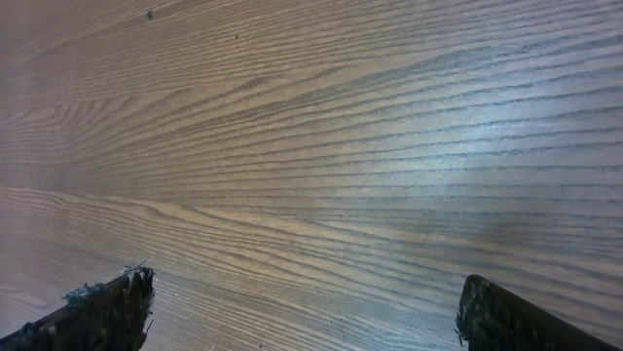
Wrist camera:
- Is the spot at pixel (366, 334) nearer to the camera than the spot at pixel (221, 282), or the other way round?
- The spot at pixel (366, 334).
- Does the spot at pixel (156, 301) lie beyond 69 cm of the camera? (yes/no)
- No.
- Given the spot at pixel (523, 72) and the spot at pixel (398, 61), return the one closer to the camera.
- The spot at pixel (523, 72).
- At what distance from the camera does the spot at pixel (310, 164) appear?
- 25.4 cm.
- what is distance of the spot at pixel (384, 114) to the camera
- 22.5 cm.
